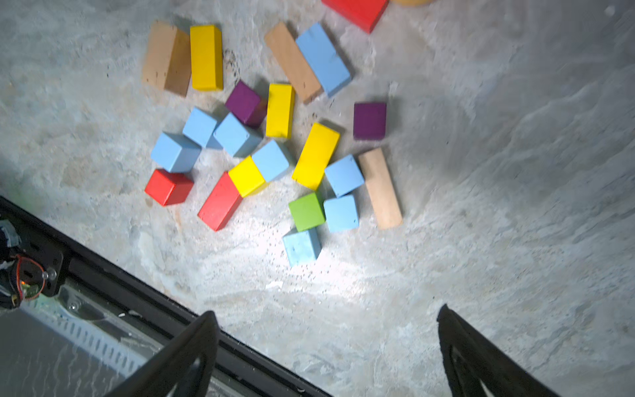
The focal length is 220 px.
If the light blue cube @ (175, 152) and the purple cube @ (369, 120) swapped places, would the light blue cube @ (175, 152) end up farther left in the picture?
no

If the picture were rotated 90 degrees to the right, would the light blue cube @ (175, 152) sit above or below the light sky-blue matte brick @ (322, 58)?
above

